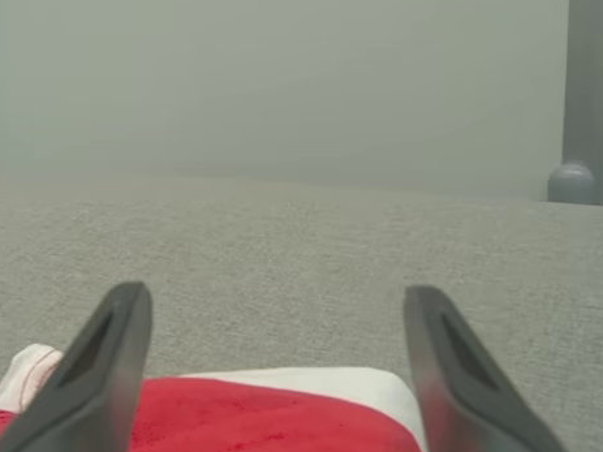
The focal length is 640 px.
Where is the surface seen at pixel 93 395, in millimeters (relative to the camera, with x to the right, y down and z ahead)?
(-27, 22, 80)

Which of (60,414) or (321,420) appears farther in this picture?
(321,420)

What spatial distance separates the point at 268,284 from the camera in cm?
29.9

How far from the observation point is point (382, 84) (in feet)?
2.097

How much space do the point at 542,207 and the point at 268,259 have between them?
0.141 metres

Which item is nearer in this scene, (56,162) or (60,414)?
(60,414)

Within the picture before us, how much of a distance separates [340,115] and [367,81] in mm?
48

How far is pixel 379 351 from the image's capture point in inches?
9.69

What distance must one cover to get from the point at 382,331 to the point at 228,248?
0.108 m

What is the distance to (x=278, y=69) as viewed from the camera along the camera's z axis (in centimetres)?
67.3

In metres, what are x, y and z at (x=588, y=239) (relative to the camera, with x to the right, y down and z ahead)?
(0.129, 0.006, 0.300)

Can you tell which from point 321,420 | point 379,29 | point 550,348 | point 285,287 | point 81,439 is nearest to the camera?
point 81,439

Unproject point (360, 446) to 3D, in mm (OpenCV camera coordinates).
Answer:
(15, 56, 161)

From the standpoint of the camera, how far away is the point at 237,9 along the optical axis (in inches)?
25.78

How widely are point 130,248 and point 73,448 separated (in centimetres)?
28.5

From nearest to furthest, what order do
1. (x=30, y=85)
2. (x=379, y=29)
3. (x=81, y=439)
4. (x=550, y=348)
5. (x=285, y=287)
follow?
(x=81, y=439), (x=550, y=348), (x=285, y=287), (x=379, y=29), (x=30, y=85)

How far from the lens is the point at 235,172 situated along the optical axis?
0.772 m

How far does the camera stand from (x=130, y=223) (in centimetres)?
37.8

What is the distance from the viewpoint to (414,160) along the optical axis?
672 millimetres

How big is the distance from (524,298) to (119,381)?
0.695 ft

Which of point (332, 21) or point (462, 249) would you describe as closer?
point (462, 249)

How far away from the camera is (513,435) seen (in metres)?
0.078

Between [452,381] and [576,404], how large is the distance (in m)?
0.150
